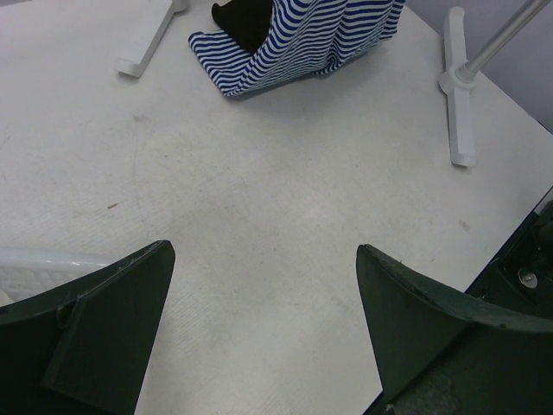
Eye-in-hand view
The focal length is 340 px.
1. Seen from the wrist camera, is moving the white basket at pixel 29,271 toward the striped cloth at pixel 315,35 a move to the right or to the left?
right
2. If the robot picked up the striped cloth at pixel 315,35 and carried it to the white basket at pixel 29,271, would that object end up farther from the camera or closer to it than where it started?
closer
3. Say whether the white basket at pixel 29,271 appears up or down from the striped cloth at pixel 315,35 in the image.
down
